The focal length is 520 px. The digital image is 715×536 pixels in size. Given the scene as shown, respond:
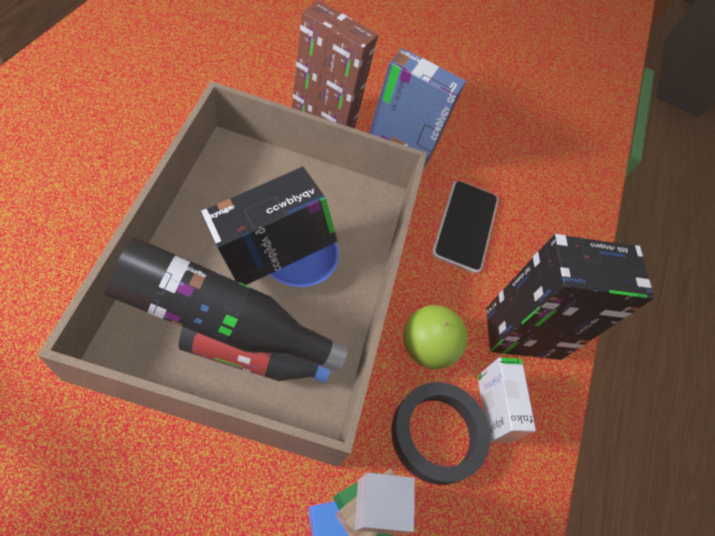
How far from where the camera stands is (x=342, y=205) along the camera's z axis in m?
0.716

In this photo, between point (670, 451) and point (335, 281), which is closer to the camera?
point (335, 281)

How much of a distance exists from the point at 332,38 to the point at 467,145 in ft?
0.965

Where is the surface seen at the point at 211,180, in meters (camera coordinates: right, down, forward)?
(-0.195, -0.117, 0.697)

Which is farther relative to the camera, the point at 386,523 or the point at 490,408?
the point at 490,408

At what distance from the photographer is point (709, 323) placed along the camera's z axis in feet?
5.836

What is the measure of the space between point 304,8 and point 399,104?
1.187 ft

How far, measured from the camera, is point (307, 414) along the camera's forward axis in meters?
0.567

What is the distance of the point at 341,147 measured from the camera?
2.352 feet

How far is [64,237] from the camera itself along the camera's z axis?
2.034 ft

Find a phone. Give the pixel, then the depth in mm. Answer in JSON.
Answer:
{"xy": [466, 227], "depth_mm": 732}

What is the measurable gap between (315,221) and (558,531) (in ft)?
1.389

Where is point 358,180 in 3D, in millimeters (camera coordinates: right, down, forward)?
(2, -125, 744)

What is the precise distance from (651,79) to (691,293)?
74.8 cm

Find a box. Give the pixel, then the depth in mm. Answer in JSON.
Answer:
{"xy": [567, 297], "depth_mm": 518}

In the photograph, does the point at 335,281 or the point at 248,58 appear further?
the point at 248,58

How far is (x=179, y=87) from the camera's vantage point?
772 millimetres

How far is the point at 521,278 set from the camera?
1.936 feet

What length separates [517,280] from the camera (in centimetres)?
60.0
